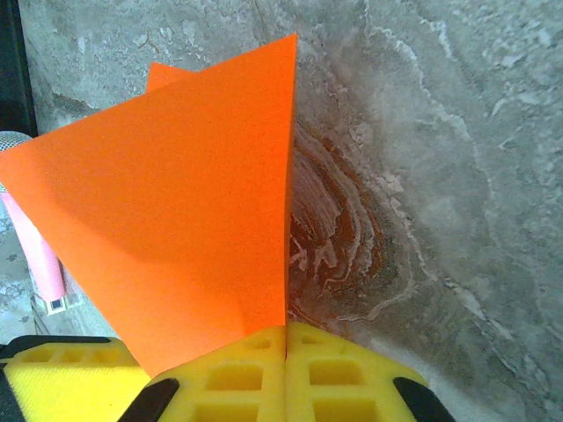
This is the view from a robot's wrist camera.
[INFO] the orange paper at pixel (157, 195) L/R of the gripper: left
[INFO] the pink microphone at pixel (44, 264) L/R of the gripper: left
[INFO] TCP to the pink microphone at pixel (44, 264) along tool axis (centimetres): 22.6
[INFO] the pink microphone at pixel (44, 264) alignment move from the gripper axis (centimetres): 24.6 to the left, 12.7 down
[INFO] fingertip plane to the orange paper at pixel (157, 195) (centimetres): 2.9
